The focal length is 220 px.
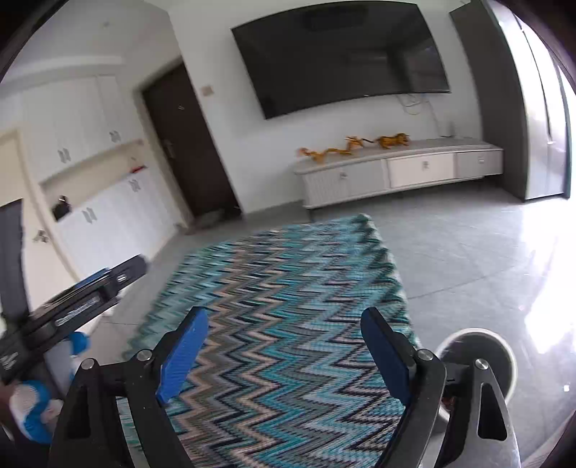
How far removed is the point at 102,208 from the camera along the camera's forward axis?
1.536 m

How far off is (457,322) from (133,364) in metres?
0.951

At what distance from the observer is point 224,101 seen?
4.686 feet

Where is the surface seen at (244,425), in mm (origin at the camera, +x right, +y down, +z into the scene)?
(-50, 221, 213)

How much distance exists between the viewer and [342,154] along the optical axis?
1.472m

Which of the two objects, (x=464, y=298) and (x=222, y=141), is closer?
(x=464, y=298)

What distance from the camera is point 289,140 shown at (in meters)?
1.563

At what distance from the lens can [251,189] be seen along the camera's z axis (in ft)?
6.087

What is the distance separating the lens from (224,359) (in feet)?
1.035

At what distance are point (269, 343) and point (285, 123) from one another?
1.610m

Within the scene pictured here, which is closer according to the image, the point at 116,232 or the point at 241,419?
the point at 241,419

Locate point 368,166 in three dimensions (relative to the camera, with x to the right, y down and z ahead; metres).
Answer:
(0.564, -0.569, 1.342)

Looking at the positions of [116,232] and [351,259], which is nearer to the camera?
[351,259]

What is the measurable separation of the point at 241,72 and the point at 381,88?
1.059m

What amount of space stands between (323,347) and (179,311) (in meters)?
0.339

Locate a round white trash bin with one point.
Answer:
[509,360]

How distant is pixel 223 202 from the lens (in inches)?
101.41

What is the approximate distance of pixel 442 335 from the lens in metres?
0.621
